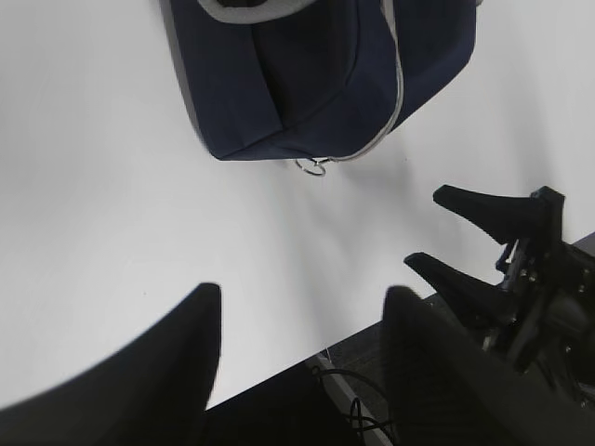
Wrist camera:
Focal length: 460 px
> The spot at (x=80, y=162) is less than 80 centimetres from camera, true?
Yes
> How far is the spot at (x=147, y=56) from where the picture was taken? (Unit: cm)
The depth is 38.8 centimetres.
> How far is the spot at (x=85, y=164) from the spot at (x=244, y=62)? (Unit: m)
About 0.153 metres.
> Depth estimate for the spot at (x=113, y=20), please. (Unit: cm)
It's 37.9 centimetres away.
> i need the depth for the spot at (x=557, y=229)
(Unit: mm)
About 319 millimetres from the camera.
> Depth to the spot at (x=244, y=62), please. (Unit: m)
It's 0.312 metres away.
